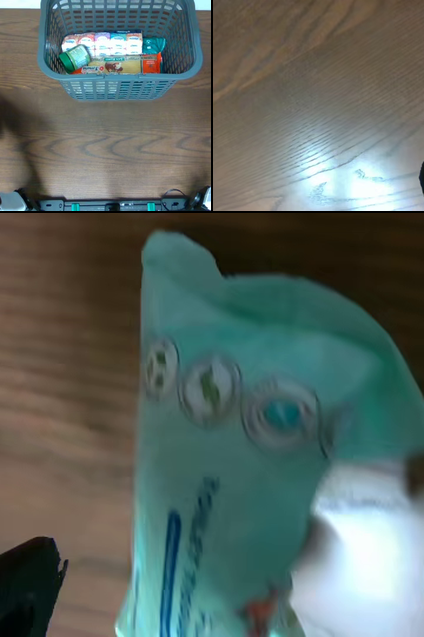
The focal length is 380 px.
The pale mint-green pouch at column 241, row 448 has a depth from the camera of 3 inches.
